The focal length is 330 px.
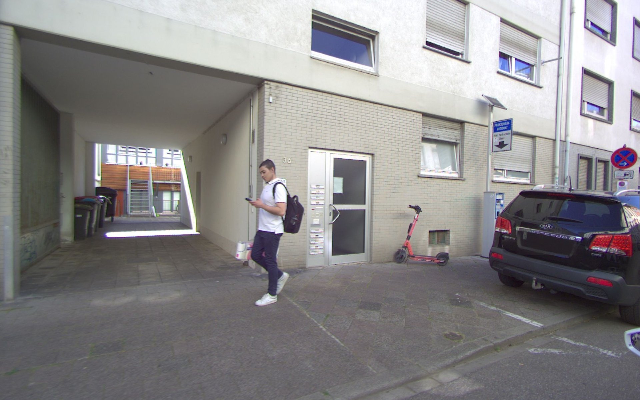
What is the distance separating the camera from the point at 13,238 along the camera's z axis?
4.24 m

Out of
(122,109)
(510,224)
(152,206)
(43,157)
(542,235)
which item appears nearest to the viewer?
(542,235)

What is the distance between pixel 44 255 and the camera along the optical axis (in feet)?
21.3

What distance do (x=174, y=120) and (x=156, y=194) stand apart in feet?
45.2

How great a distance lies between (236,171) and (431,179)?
4.43 meters

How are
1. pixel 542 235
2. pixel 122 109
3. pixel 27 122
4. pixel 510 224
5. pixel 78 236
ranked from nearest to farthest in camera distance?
pixel 542 235, pixel 510 224, pixel 27 122, pixel 122 109, pixel 78 236

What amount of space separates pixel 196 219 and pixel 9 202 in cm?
744

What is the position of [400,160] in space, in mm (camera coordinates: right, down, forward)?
(1712, -871, 7178)

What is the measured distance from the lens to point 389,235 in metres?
7.09

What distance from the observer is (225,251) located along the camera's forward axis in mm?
7415

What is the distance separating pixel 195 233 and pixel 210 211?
1747 millimetres

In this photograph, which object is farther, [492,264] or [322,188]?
[322,188]

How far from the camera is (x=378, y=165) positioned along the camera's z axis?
684cm

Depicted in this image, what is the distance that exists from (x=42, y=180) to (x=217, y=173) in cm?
338

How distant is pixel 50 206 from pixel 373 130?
7.06 m

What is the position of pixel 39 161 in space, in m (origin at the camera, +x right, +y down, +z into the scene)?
(-5.39, -0.74, 6.25)

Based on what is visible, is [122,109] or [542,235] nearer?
[542,235]

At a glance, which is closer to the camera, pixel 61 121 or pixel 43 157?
pixel 43 157

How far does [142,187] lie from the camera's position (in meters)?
20.9

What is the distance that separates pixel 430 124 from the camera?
7756 mm

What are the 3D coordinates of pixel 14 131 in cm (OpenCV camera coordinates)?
(-413, -91, 440)

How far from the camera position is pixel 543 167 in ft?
33.6

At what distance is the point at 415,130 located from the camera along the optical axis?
7.34 meters
